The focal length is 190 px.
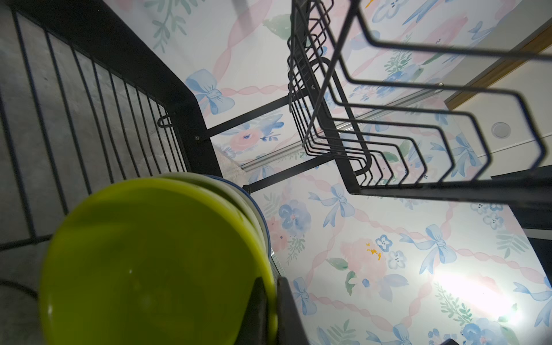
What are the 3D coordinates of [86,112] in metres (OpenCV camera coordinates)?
(-0.164, -0.053, 0.170)

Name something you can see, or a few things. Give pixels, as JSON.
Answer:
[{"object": "lime green bowl", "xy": [149, 263]}]

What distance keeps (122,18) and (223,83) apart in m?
0.178

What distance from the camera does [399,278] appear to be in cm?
74.0

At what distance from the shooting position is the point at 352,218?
80.0 centimetres

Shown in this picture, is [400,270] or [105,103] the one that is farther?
[400,270]

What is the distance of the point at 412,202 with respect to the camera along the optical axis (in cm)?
77.9

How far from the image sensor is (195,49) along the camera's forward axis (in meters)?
0.289

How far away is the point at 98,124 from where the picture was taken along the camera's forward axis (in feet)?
0.575

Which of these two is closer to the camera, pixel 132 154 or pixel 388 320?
pixel 132 154

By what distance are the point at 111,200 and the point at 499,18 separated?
101.3cm

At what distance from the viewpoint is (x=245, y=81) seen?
397mm

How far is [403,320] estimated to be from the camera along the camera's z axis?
0.716 metres

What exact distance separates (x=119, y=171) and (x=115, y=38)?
112mm

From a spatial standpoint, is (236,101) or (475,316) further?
(475,316)

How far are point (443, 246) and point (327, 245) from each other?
432mm

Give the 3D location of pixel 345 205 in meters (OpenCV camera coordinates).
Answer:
(0.308, 0.118, 0.813)

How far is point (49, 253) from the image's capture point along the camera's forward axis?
3.11 inches
